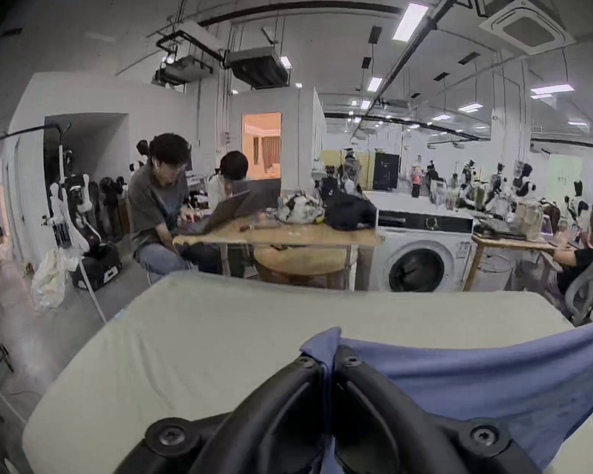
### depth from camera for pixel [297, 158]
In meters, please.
5.62 m, roughly.

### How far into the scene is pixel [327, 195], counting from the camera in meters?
2.27 m, roughly.

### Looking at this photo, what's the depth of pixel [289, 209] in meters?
About 1.12 m from the camera.

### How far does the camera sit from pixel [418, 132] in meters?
It's 6.22 m away.

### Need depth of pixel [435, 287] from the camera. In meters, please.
About 1.10 m.

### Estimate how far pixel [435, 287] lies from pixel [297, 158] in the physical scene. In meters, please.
Approximately 5.19 m.

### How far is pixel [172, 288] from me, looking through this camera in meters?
Estimated at 0.86 m.

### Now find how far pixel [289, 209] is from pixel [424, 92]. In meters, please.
Looks like 8.59 m.

